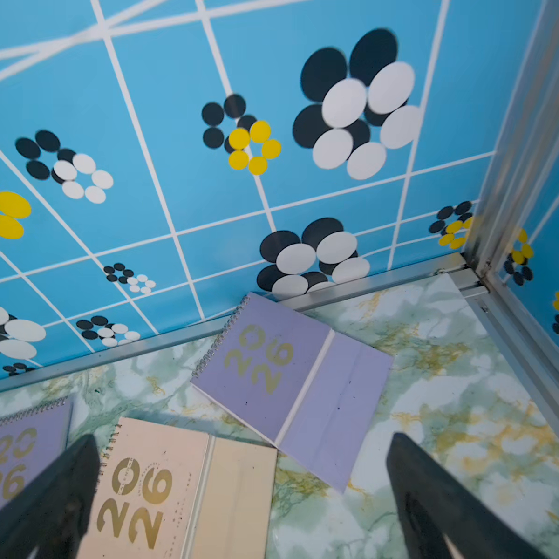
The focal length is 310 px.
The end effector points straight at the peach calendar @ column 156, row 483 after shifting 9.2 cm to the left and 27.5 cm down.
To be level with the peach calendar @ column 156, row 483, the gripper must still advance 15.8 cm.
